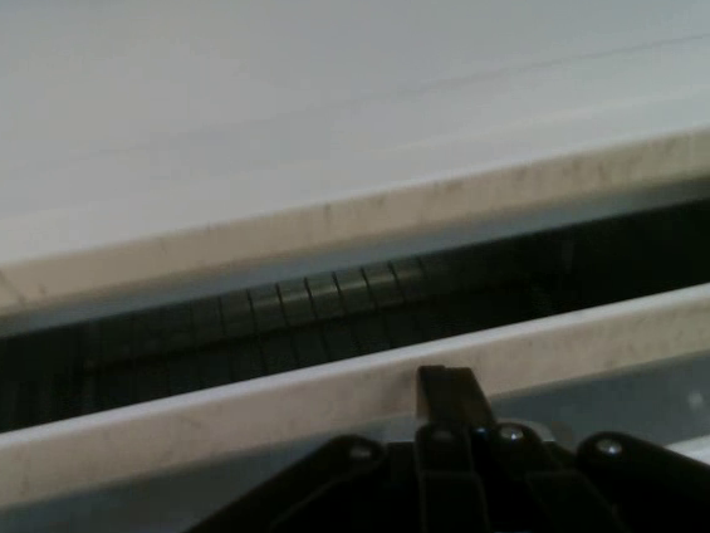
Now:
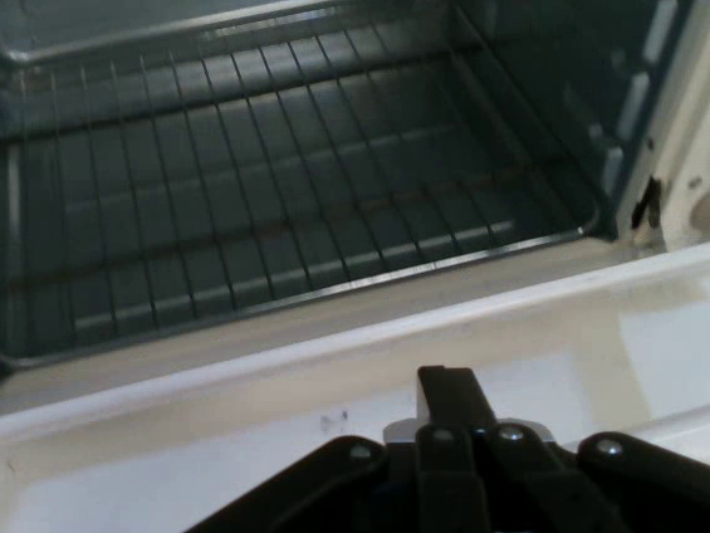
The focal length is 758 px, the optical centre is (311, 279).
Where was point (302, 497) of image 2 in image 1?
on the gripper
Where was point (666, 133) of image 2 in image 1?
out of view
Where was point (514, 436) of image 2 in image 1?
on the gripper
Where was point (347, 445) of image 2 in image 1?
on the gripper
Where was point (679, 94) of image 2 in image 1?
out of view
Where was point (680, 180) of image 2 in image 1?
out of view
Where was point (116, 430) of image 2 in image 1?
out of view
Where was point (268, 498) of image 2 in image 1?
on the gripper
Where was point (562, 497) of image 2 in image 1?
on the gripper
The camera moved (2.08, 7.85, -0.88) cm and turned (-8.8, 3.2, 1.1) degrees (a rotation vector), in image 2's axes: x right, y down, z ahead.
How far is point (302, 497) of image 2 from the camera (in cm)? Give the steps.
Match in image 1: it moves with the camera, so can't triangulate
Estimated depth ≈ 12.0 cm
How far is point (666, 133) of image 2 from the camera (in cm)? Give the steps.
Match in image 1: out of view, so can't triangulate
Estimated depth ≈ 39.0 cm
